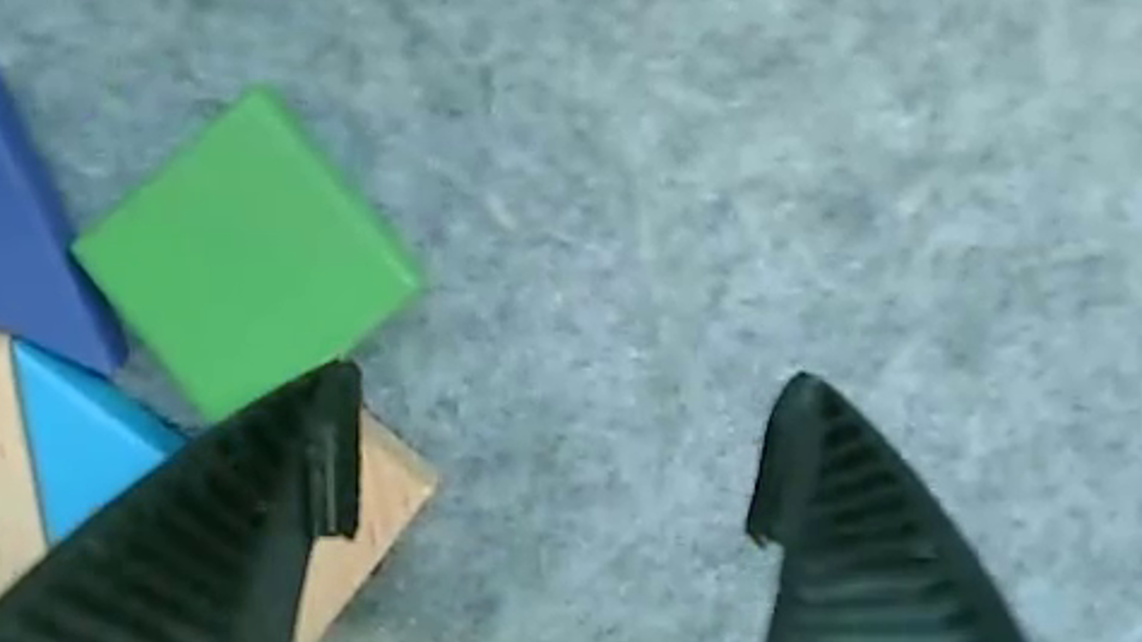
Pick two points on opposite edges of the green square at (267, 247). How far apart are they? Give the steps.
True span ≈ 3.4 cm
Edges: (151, 346), (344, 183)
Apparent span = √((344 - 151)² + (346 - 183)²) = 253 px
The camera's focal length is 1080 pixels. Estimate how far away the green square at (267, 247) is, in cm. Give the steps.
Distance = focal length · true span / apparent span = 1080 · 3.4 / 253 = 14.5 cm
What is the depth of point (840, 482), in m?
0.10
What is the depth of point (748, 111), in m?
0.15
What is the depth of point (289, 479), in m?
0.11
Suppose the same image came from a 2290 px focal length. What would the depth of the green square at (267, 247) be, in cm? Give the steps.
Distance = focal length · true span / apparent span = 2290 · 3.4 / 253 = 30.8 cm
